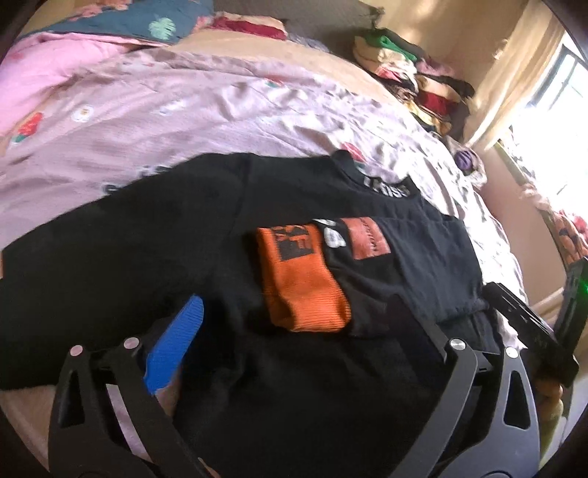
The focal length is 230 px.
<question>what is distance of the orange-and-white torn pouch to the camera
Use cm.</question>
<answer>no orange-and-white torn pouch in view</answer>
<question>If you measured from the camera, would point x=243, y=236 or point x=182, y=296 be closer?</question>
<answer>point x=182, y=296</answer>
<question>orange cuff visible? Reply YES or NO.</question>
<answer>YES</answer>
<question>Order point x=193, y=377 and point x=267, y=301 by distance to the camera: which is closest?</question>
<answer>point x=193, y=377</answer>
